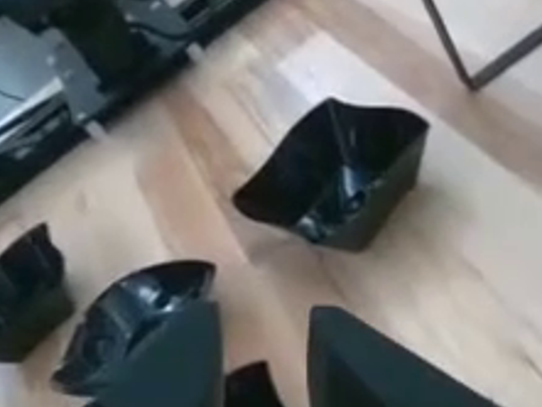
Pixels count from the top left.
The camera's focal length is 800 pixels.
Prompt: How much further from the lens than the surface at [386, 258] is the surface at [165, 11] in millimetres? Number only.
Response: 296

Prompt: Camera distance of the surface at [285, 290] in millimetres? Number only.
Response: 419

Prompt: how far between the surface at [386, 258] and the surface at [96, 182]
Give it in millimetres. Number only.
Response: 291

Prompt: distance between the surface at [285, 290] and the surface at [165, 11] in millimetres? Number only.
Response: 366

Prompt: Length of the straight line joining the surface at [42, 376] and the surface at [513, 42] in millimetres? Number only.
Response: 341

Prompt: What distance separates the surface at [42, 376] from the camera in millimetres? Number only.
Response: 476

Prompt: Estimate the distance between the camera and the surface at [96, 182]. Give it in millimetres. Number only.
Response: 614

Prompt: The surface at [170, 25] and the surface at [513, 42]: which one is nearer to the camera?
Response: surface at [513, 42]

